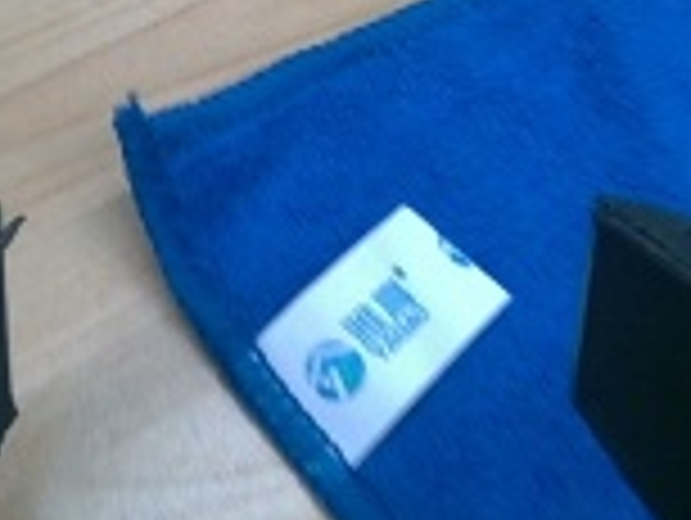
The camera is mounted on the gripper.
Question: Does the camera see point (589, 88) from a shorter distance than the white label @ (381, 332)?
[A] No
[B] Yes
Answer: [A]

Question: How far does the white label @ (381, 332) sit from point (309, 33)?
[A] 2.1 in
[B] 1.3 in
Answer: [A]

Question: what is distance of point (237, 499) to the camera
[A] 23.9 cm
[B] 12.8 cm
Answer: [B]

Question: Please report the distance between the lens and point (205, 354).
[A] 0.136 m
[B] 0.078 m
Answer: [A]

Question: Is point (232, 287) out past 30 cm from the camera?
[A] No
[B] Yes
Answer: [A]

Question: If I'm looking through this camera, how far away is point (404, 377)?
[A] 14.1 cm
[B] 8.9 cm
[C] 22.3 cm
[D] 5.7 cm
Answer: [A]

